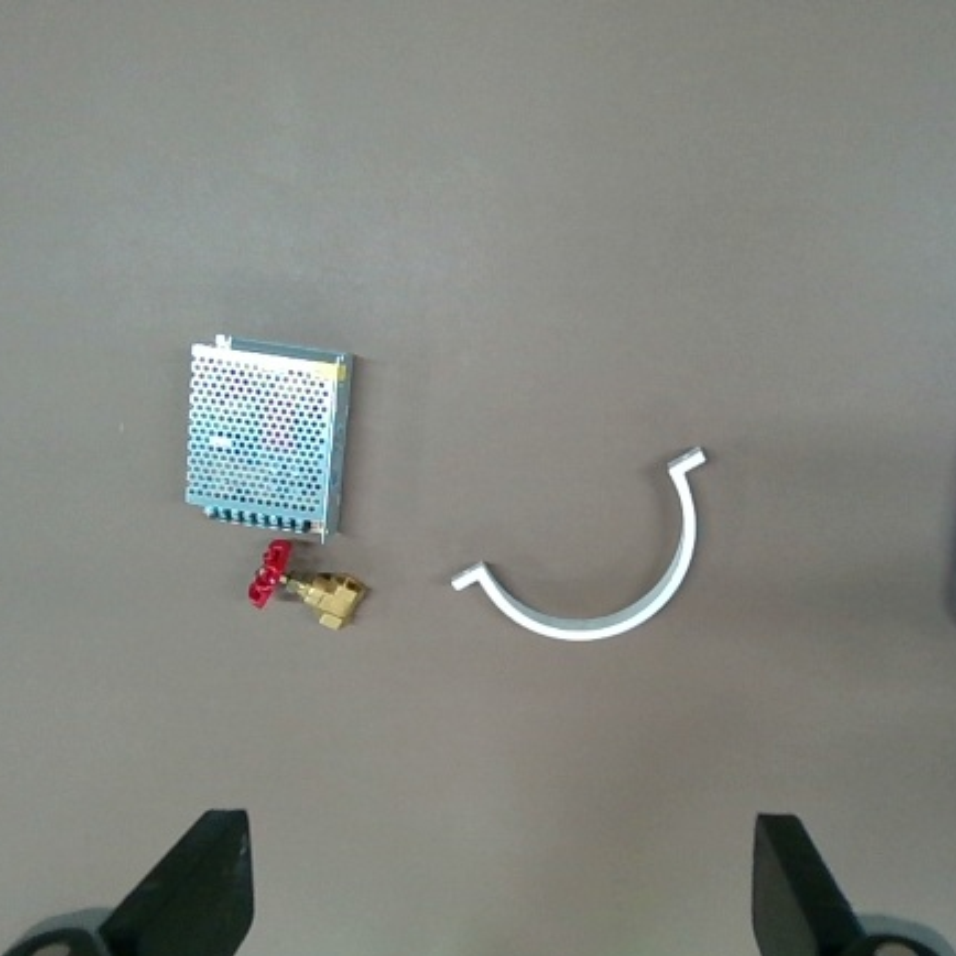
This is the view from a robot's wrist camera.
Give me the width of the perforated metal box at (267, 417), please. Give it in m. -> 0.105 meters
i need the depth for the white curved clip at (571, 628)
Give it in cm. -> 61.9 centimeters
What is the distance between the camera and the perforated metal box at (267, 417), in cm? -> 57.4 centimeters
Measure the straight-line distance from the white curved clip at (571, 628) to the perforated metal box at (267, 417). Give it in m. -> 0.257 meters
